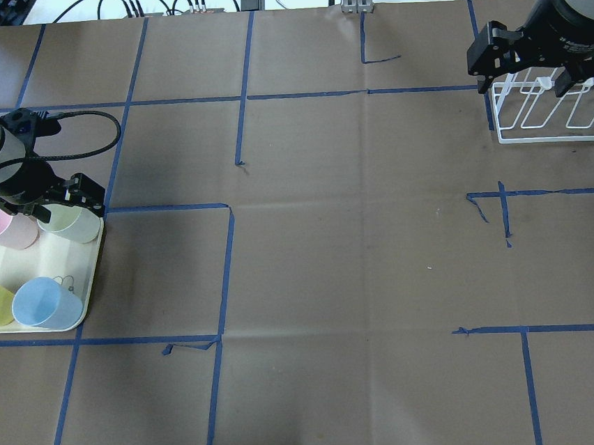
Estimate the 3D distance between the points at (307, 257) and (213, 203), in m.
0.21
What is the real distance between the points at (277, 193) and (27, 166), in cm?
38.7
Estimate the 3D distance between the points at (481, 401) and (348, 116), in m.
0.56
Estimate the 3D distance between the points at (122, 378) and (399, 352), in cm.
44.2
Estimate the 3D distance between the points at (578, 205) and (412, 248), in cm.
30.5
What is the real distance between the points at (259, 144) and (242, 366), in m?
0.41
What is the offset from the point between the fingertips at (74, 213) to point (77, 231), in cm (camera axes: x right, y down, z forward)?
-1.4, 3.1, 3.1
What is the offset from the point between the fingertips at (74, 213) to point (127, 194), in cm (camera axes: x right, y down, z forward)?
3.3, -3.4, 11.4
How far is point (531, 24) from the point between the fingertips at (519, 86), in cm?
13.0
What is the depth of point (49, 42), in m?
1.09
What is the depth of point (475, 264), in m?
0.82
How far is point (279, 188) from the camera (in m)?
0.90
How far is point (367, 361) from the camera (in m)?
0.77
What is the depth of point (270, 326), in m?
0.80
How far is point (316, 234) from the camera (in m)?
0.86
